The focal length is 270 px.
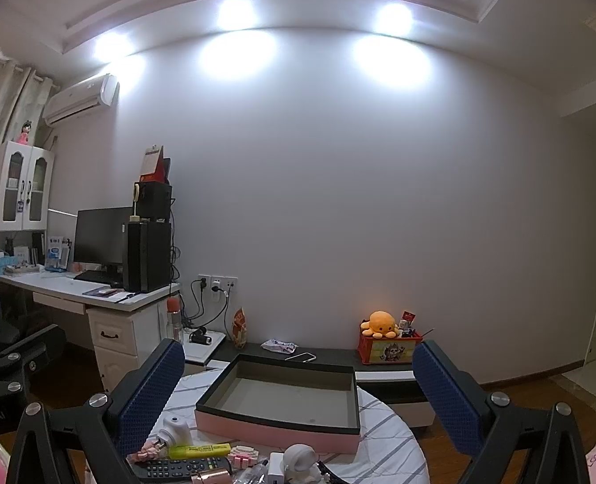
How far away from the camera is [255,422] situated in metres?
0.365

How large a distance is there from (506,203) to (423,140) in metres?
0.744

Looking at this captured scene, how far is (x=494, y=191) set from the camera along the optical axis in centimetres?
147.8

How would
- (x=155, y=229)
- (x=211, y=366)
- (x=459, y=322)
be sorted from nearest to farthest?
(x=211, y=366)
(x=155, y=229)
(x=459, y=322)

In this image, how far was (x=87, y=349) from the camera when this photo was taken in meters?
1.606

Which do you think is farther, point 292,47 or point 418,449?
point 292,47

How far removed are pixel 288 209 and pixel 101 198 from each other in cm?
135.3

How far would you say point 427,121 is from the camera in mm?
1492

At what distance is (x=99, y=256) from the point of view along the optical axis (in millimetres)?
1398

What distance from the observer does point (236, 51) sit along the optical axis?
1532mm

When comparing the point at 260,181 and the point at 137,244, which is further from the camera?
the point at 260,181

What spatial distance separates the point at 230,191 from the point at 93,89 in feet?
4.883

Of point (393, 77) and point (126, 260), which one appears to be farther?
point (393, 77)

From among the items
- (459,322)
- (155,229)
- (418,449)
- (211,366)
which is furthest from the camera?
(459,322)

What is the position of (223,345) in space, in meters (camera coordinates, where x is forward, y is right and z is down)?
(1.446, -0.429, 0.585)

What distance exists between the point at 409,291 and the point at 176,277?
1.414 metres

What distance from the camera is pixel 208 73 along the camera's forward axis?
1.537 metres

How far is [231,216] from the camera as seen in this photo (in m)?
1.538

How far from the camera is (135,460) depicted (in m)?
0.248

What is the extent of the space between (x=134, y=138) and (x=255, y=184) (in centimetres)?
98.0

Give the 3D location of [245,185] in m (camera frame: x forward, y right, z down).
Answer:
(1.532, -0.297, -0.325)

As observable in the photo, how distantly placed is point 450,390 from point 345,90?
1.769 meters

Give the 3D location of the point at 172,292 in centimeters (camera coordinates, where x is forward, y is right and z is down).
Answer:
(143.8, -72.3, 28.0)
